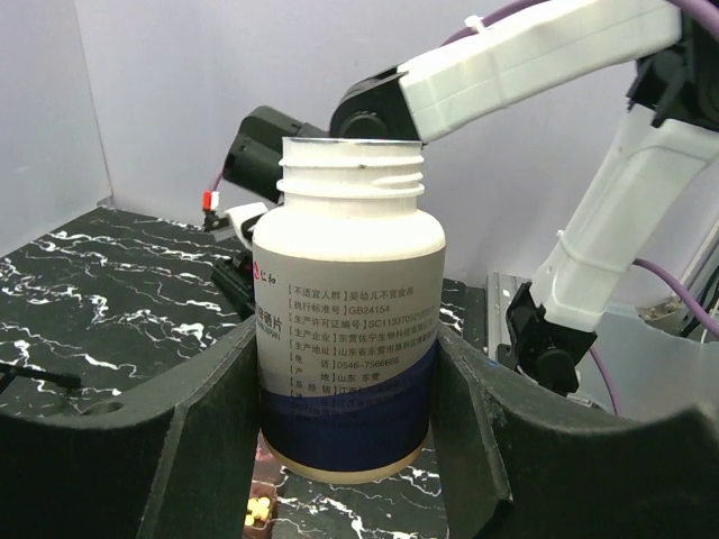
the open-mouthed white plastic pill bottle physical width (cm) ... 4.6
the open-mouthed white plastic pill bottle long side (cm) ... 8.4
